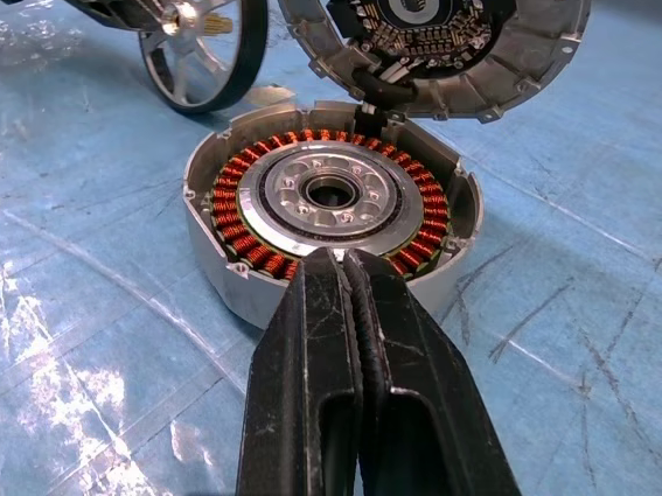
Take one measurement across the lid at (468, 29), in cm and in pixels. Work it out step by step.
Physical span: about 9.0 cm
Opposite edges: (290, 29), (584, 29)
Apparent span = 584 - 290 = 294 px
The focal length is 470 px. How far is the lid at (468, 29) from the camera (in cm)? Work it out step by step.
Depth = focal length * physical span / apparent span = 470 * 9.0 / 294 = 14.4 cm
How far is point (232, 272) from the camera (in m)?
0.125
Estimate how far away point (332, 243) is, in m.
0.136
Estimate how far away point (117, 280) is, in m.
0.161
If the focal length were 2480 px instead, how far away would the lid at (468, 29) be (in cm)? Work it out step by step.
Depth = focal length * physical span / apparent span = 2480 * 9.0 / 294 = 75.9 cm
